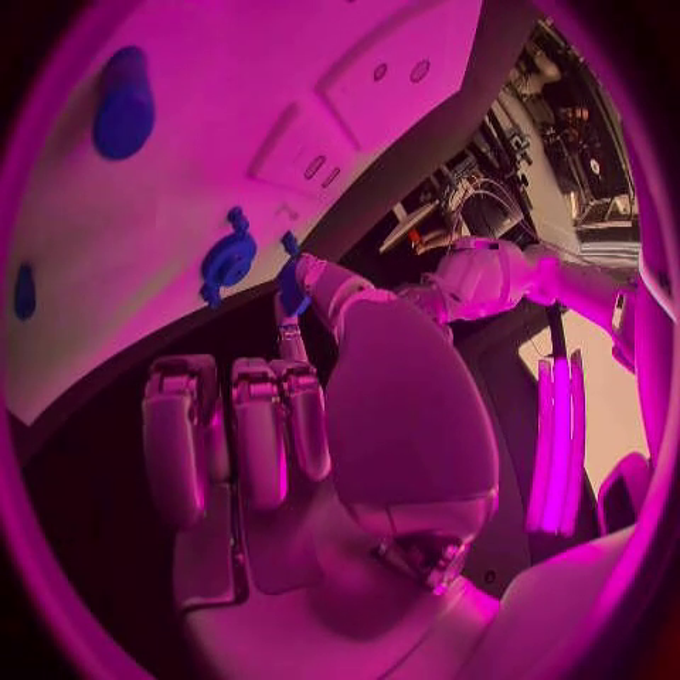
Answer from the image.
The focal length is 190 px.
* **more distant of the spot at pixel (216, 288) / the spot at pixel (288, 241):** spot at pixel (288, 241)
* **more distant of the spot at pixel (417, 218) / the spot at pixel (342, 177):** spot at pixel (417, 218)
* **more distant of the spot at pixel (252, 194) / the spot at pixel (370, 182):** spot at pixel (370, 182)
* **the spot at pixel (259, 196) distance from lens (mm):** 140
